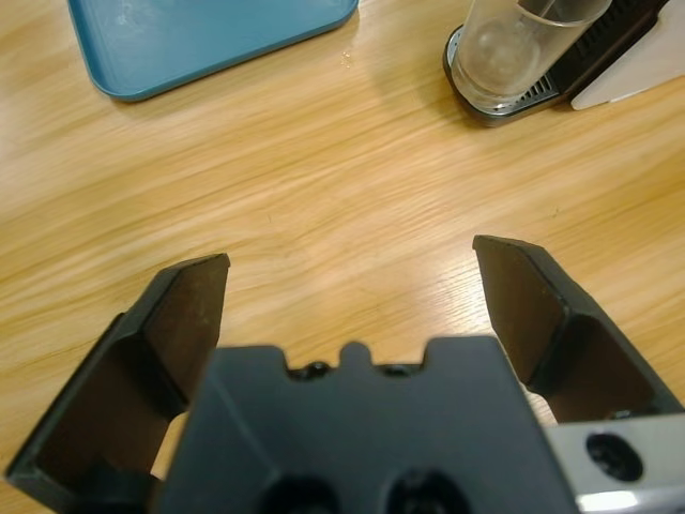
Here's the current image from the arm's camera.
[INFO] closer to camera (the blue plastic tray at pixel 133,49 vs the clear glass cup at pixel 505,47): The clear glass cup
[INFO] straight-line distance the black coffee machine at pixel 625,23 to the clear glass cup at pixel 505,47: 0.07 m
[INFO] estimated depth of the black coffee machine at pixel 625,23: 0.18 m
